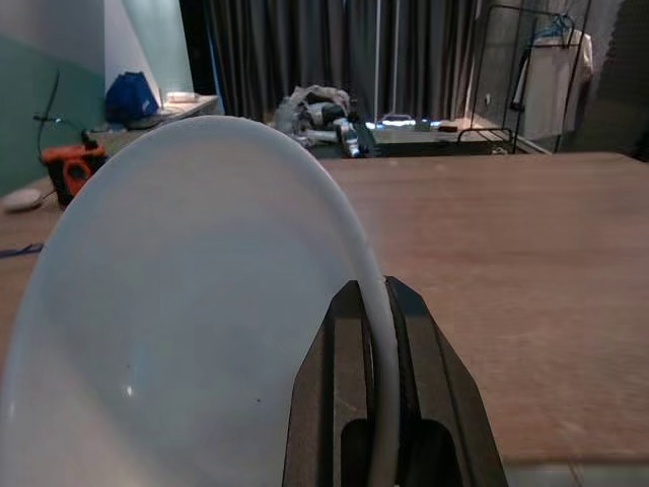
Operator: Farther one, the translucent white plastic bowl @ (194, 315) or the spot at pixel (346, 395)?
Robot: The translucent white plastic bowl @ (194, 315) is further away.
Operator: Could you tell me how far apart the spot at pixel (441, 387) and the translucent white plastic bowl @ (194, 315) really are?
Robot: It comes to 9.6 centimetres.
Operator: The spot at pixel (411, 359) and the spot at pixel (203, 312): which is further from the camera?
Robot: That would be the spot at pixel (203, 312).
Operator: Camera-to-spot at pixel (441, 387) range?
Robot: About 7.0 centimetres.
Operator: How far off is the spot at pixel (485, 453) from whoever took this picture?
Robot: I'd estimate 6.3 centimetres.
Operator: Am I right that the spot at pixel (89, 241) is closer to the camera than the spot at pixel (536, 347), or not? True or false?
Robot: True.
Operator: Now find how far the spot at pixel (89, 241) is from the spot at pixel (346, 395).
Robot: Roughly 11.5 centimetres.
